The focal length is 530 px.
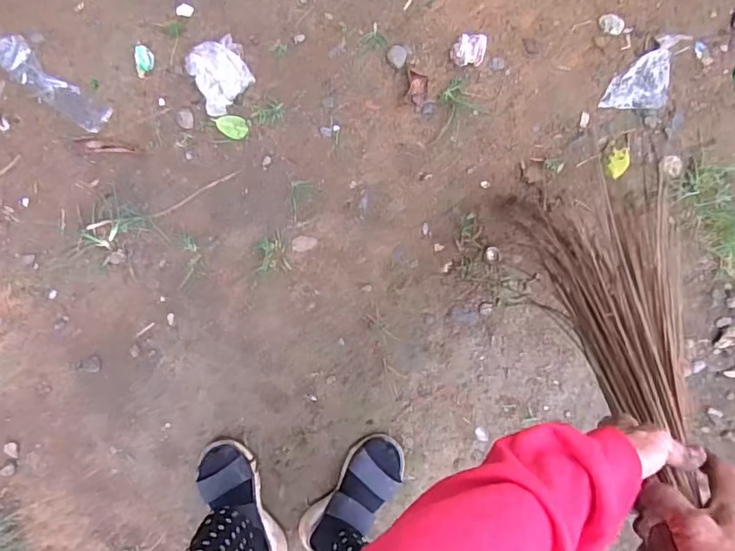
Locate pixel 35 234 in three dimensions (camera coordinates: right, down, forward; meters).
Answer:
(-0.577, -0.071, 0.931)

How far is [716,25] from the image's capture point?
0.906 meters

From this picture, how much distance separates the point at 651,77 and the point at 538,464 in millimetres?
826

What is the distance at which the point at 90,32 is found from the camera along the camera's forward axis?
932mm

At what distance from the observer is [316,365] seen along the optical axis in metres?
0.929

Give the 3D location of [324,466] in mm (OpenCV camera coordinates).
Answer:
(-75, 335, 938)

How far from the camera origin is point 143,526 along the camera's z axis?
932 mm

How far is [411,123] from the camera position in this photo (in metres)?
0.919

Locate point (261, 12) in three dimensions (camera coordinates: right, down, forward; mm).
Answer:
(-183, -455, 926)

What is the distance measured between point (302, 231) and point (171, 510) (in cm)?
53.7

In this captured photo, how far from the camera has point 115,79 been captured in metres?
0.926

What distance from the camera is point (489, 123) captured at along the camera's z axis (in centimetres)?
91.8

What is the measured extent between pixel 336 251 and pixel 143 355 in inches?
15.10

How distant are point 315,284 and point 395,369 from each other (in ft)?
0.661

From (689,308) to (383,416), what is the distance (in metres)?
0.565

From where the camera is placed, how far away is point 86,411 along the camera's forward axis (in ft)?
3.062

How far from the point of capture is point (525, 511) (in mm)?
290

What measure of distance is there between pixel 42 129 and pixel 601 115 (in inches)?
38.02
